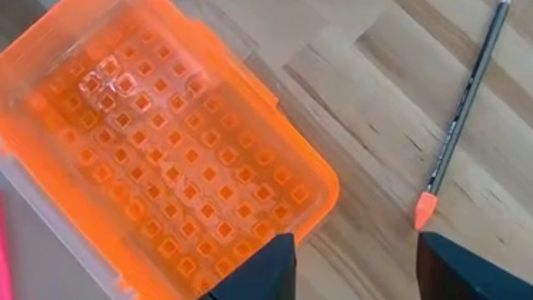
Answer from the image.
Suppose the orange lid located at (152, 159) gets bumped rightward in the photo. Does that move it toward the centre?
yes
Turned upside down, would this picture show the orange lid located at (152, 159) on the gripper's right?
yes
